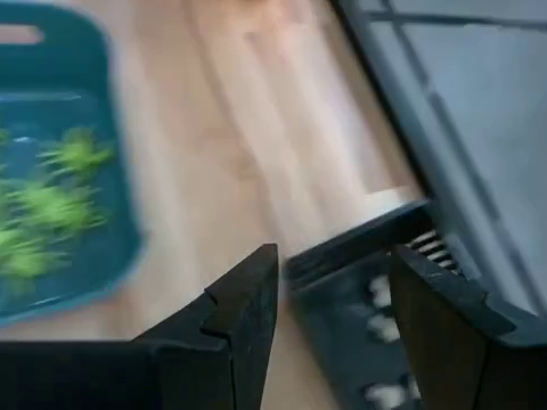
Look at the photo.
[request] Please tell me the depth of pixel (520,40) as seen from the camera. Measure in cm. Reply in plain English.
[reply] Looking through the camera, pixel (520,40) is about 206.2 centimetres away.
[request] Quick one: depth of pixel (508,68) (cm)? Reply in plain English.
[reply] Relative to the camera, pixel (508,68) sits at a depth of 191.3 centimetres.
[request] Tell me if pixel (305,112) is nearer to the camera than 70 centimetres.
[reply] Yep
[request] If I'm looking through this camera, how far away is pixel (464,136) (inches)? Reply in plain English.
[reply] The depth of pixel (464,136) is 63.0 inches.
